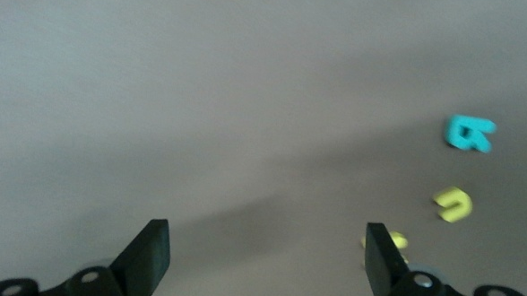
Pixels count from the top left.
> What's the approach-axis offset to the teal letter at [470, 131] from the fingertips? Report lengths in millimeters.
Estimated 112 millimeters.
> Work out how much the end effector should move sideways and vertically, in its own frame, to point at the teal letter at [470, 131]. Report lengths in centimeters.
Shift 15.3 centimeters to the right and 3.5 centimeters up.
